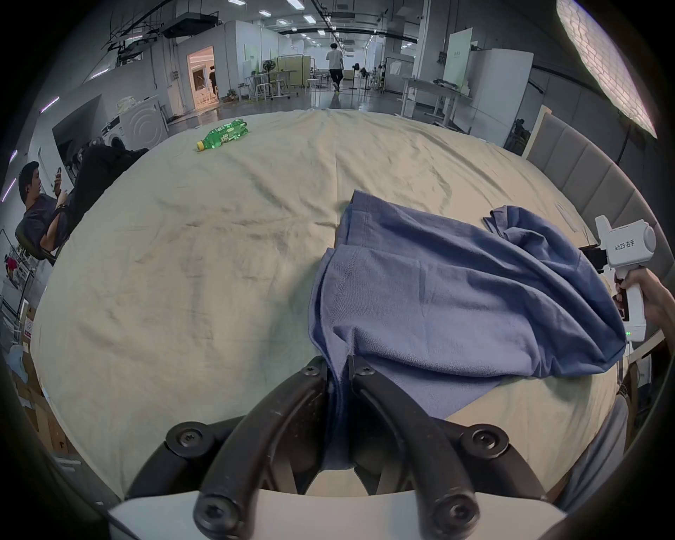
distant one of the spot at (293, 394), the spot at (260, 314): the spot at (260, 314)
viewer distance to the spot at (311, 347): 6.1 inches
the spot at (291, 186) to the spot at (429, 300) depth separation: 4.6 inches
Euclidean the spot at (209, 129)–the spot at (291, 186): 28.1 inches
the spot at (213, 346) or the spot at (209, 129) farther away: the spot at (209, 129)
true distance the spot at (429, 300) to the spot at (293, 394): 5.5 inches
